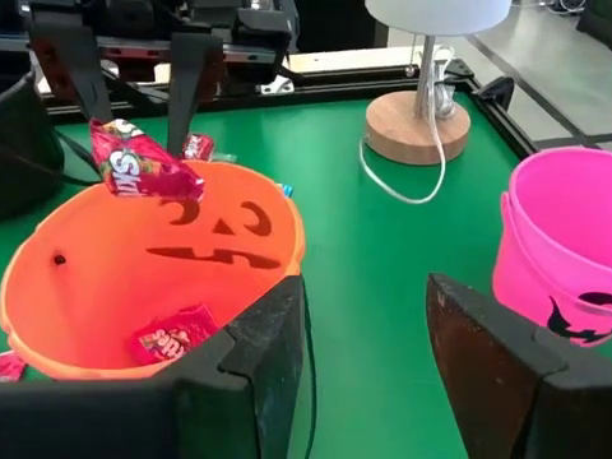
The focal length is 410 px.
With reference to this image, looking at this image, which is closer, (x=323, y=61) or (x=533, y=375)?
(x=533, y=375)

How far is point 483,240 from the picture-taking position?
43.2cm

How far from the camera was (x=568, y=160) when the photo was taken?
13.76 inches

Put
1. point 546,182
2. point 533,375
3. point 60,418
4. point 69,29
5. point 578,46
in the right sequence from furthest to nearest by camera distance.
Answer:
1. point 578,46
2. point 546,182
3. point 69,29
4. point 533,375
5. point 60,418

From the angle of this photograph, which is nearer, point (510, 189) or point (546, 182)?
point (510, 189)

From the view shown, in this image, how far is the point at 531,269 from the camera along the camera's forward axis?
0.305 metres

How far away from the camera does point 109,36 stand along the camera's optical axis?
23.0 cm

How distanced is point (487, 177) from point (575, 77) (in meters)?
2.608

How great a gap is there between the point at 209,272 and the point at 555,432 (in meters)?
0.350

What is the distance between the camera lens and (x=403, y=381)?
328 millimetres

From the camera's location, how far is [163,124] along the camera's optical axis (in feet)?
2.012

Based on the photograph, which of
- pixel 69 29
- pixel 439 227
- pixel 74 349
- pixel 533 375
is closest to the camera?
pixel 533 375

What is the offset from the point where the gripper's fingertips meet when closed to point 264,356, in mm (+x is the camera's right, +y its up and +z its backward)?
(-22, -2, 42)

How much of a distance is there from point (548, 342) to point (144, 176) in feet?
0.665

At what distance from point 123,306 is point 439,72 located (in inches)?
18.50

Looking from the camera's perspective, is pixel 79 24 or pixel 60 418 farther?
pixel 79 24

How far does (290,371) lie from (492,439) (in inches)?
1.63

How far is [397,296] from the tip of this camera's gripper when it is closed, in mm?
290

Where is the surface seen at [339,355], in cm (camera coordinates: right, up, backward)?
(2.8, -10.5, -34.7)

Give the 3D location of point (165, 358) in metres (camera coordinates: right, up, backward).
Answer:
(-0.110, -0.101, -0.329)

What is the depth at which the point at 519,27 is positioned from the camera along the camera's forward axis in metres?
3.084

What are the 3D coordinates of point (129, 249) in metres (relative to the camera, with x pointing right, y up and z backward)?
(-0.143, -0.016, -0.342)

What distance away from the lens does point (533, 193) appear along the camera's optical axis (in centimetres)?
35.7

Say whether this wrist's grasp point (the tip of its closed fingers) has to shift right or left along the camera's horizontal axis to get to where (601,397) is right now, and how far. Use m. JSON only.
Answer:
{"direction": "right", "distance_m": 0.021}

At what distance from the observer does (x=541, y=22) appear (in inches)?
124.43

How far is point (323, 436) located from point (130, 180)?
0.725ft

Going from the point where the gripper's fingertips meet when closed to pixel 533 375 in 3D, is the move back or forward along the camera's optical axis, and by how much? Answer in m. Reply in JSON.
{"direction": "back", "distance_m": 0.048}
